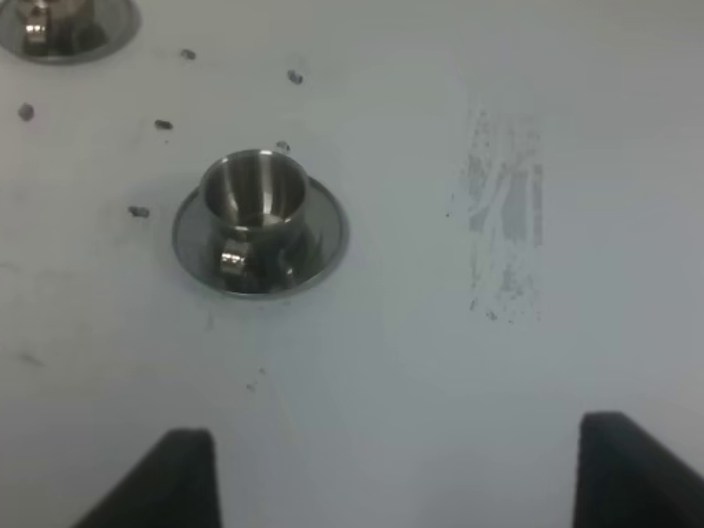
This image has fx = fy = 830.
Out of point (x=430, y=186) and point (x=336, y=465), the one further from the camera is point (x=430, y=186).
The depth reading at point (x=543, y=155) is 52.3 cm.
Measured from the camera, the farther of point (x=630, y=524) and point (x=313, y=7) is point (x=313, y=7).
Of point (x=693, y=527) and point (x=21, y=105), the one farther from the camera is point (x=21, y=105).
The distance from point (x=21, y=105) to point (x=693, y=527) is 52.9 cm.
